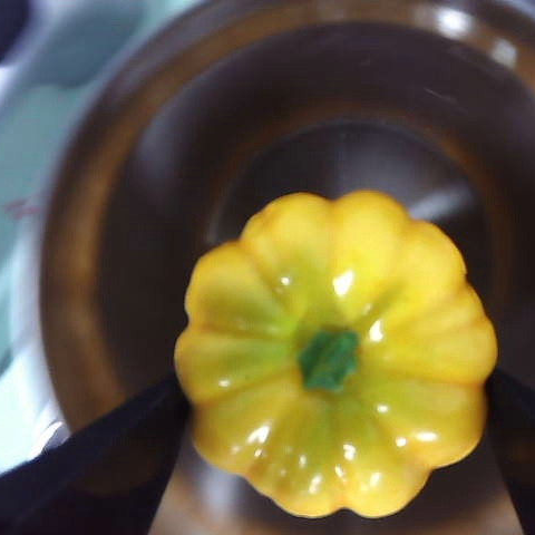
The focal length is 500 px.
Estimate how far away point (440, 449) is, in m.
0.096
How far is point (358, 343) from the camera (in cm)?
10.0
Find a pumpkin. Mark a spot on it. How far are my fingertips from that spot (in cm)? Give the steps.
Where the fingertips would meet: at (338, 386), depth ≈ 12.3 cm
Pumpkin: at (338, 352), depth ≈ 9.6 cm
Forward = object depth − fingertip depth = 9.6 − 12.3 = -2.7 cm
Right of the fingertips ≈ 0.0 cm
Down from the fingertips ≈ -1.3 cm
Distance = √(forward² + right² + down²) = √((-2.7)² + 0.0² + (-1.3)²) = 3.0 cm
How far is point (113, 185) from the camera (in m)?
0.139
